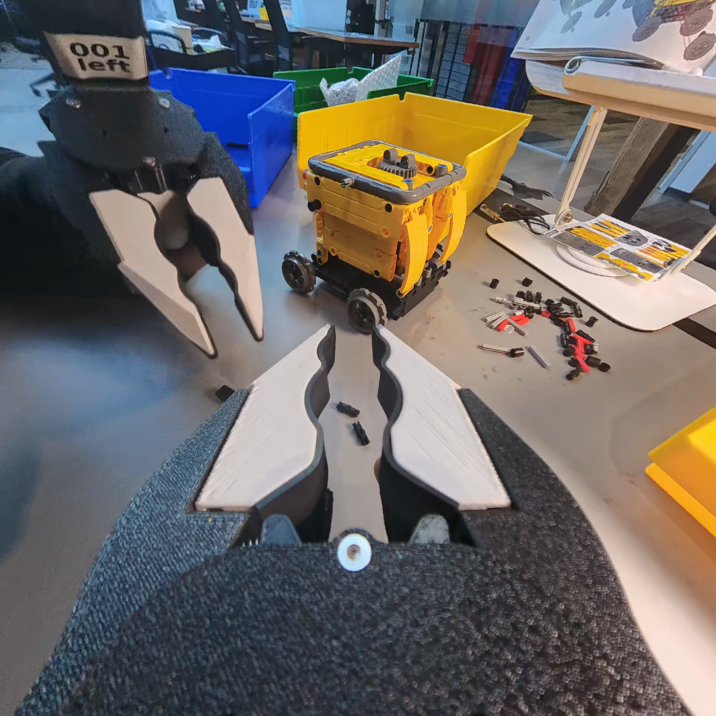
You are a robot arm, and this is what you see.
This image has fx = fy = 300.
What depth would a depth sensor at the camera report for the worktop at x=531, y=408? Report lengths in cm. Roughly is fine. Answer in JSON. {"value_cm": 22}
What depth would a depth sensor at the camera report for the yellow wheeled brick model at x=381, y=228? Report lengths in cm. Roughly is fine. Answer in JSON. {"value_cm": 21}
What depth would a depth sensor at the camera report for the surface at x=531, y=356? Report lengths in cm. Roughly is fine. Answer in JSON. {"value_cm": 26}
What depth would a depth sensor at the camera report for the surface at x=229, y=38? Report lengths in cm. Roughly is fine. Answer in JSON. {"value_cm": 357}
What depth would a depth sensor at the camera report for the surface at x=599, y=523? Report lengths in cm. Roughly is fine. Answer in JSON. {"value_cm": 17}
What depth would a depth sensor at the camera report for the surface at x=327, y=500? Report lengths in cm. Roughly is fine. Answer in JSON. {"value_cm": 17}
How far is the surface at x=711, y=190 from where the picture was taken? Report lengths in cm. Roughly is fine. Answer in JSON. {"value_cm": 257}
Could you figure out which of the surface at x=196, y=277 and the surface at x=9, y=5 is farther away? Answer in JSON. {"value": "surface at x=9, y=5"}
